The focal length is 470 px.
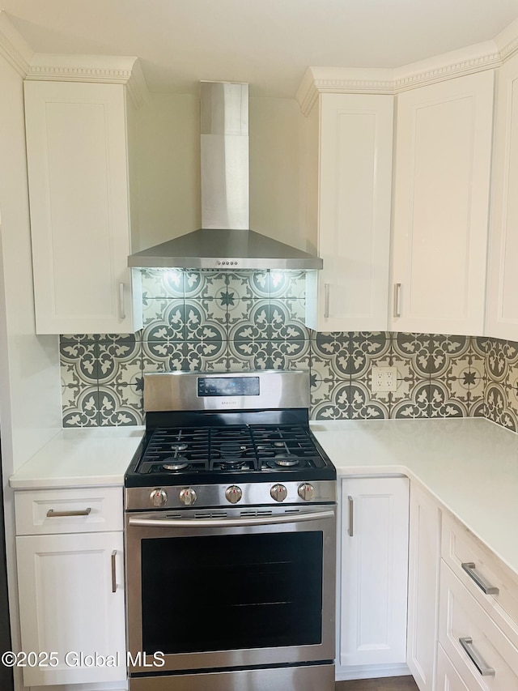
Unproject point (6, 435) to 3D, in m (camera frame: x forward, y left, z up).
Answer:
(1.63, 0.87, -0.31)

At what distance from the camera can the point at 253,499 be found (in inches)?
66.7

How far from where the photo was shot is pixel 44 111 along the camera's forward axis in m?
1.82

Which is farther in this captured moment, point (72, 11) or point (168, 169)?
point (168, 169)

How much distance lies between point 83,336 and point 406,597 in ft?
5.78

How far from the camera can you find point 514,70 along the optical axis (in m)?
1.63

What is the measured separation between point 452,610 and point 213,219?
1712 millimetres

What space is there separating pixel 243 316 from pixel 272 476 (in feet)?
2.79

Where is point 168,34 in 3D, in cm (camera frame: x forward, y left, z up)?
(163, 31, 108)

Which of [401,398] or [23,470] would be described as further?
[401,398]

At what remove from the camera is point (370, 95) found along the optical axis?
6.34 feet

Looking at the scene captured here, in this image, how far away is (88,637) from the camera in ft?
5.63

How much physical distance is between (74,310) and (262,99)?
1.30m

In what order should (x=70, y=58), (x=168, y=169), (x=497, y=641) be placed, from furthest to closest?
(x=168, y=169) → (x=70, y=58) → (x=497, y=641)

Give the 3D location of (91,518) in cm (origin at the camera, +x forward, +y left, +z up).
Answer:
(170, 60, -62)

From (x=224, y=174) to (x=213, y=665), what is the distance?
1.96 m

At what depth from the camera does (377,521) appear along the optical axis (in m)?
1.79

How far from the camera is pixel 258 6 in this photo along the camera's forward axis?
146cm

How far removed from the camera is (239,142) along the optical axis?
2084 mm

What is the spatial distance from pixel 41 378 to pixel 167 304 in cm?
64

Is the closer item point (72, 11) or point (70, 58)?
point (72, 11)

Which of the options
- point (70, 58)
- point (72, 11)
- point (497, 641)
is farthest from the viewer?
point (70, 58)

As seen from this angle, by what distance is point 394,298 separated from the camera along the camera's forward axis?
201cm
